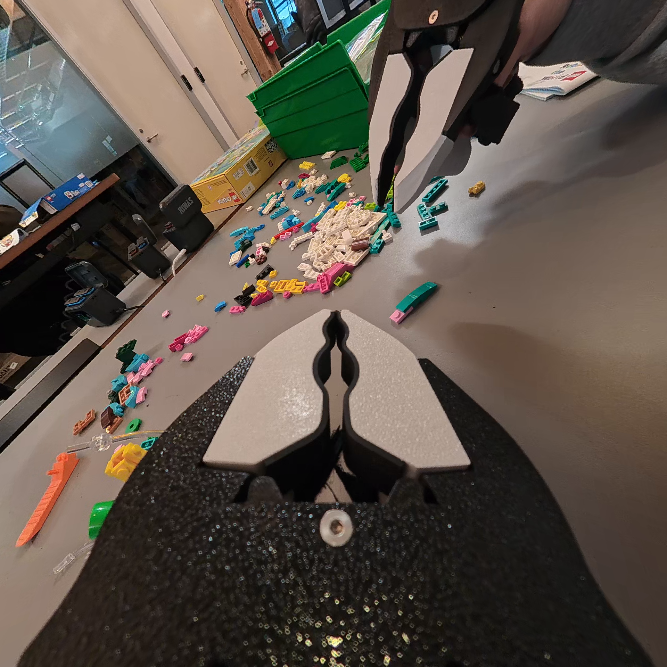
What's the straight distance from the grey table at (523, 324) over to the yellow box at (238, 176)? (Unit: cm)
Around 57.4cm.
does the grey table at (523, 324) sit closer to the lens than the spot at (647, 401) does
No.
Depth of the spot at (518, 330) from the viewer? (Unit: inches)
The spot at (518, 330) sits about 6.2in away.
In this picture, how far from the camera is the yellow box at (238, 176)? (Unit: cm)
Looks like 54.9cm.
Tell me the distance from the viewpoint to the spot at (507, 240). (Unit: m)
It's 0.202m away.
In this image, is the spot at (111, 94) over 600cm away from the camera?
No.
